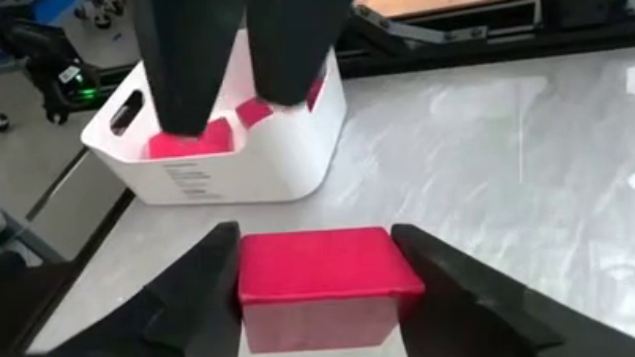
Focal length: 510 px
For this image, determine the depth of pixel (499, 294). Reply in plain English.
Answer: The depth at pixel (499, 294) is 7.6 cm.
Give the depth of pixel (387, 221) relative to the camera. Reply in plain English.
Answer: From the viewpoint of this photo, pixel (387, 221) is 34.8 cm away.
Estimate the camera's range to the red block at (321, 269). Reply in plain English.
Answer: The depth at the red block at (321, 269) is 9.1 cm.
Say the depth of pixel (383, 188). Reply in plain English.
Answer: Pixel (383, 188) has a depth from the camera of 37.1 cm.
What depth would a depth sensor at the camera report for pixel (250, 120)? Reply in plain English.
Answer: Looking through the camera, pixel (250, 120) is about 44.7 cm away.
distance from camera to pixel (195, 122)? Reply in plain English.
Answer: From the viewpoint of this photo, pixel (195, 122) is 13.8 cm away.
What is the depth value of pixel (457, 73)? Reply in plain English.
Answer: Measured from the camera, pixel (457, 73) is 44.5 cm away.
